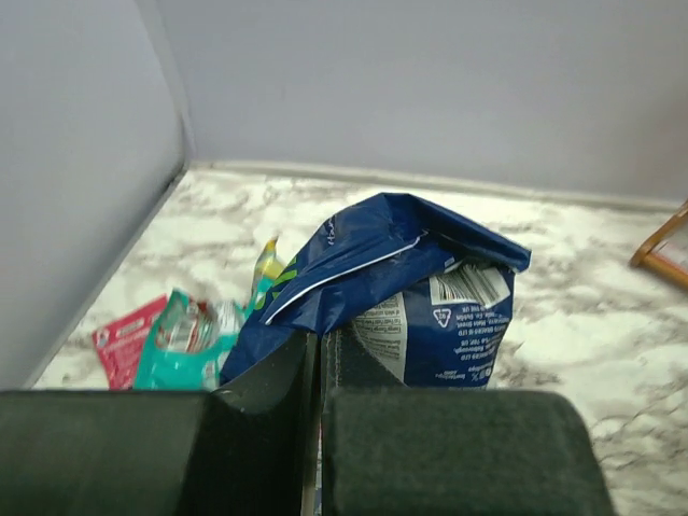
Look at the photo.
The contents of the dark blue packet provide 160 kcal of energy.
**Question:** Distance between pixel (213, 374) and the red-pink packet at (123, 338) please
No need to be exact.
**Answer:** 162 millimetres.

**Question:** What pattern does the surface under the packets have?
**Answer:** Grey and white marbling

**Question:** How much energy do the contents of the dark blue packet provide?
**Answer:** They provide 160 kcal.

**Question:** i need the depth for the crumpled blue packet at (408, 290)
No need to be exact.
**Answer:** 142 millimetres.

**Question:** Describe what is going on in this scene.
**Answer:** A dark gripper is at a crumpled packet with printed text, above a light marbled surface. Other colourful packets lie behind it to the left, and part of a wooden object shows at the right edge. Plain pale walls or panels enclose the surface at the back and left.

**Question:** depth of the teal packet at (187, 338)
No need to be exact.
**Answer:** 386 millimetres.

**Question:** Length of the straight line joining pixel (289, 58) and the teal packet at (187, 338)? No need to be exact.
**Answer:** 428 millimetres.

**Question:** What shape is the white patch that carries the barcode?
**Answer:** It is roughly rectangular, though bent by the creases in the packet.

